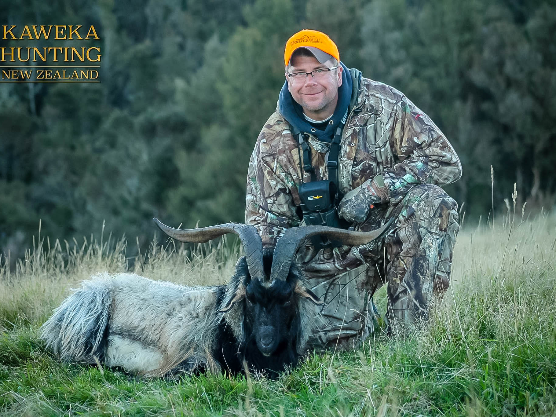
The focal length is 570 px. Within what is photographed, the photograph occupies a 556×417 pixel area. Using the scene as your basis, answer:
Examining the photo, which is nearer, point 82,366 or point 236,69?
point 82,366

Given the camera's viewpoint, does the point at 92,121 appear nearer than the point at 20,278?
No

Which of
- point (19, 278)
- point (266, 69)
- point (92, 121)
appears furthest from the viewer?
point (92, 121)

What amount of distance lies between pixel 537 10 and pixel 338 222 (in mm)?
23644

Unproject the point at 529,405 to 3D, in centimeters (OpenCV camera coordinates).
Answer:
(144, 113, 329)

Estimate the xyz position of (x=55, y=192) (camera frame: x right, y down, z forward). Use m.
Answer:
(-11.71, -0.87, 29.91)

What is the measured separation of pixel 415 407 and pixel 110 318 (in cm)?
306

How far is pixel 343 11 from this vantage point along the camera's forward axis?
83.3 feet

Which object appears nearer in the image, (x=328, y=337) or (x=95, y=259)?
(x=328, y=337)

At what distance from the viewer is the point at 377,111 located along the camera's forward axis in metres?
5.38

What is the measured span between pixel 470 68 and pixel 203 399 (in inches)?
979

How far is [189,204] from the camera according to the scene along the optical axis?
26.8 meters

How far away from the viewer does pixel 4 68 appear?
28348 millimetres

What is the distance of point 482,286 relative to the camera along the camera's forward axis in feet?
17.0

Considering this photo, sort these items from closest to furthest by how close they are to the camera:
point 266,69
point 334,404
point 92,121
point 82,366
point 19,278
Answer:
point 334,404 → point 82,366 → point 19,278 → point 266,69 → point 92,121

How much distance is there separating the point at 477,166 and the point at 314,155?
2036 cm

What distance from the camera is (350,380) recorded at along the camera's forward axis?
12.6 ft

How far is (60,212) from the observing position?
28.6m

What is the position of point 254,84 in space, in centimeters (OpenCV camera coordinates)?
(-103, -556, 2555)

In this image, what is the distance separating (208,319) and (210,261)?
2.25m

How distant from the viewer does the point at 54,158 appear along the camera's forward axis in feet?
98.8

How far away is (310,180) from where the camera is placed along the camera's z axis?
540cm

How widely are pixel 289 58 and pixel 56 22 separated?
102 feet
